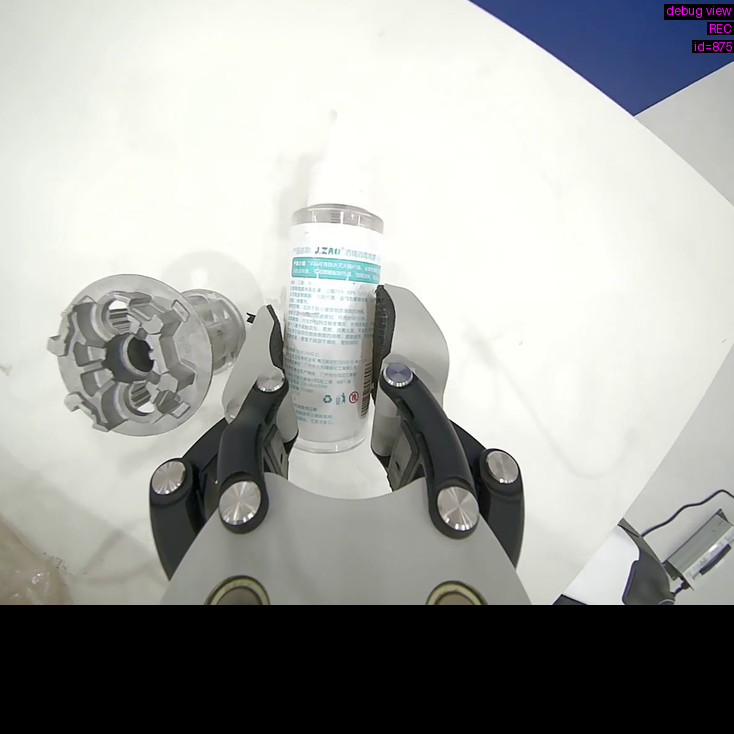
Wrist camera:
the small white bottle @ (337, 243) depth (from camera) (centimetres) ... 11.3
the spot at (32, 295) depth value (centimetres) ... 14.8
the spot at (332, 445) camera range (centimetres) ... 11.5
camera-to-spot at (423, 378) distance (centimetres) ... 9.2
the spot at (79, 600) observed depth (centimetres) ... 16.1
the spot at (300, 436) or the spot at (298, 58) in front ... spot at (300, 436)
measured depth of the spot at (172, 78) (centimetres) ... 14.4
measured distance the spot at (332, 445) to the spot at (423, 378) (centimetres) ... 4.9
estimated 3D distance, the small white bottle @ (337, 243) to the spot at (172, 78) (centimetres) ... 13.1
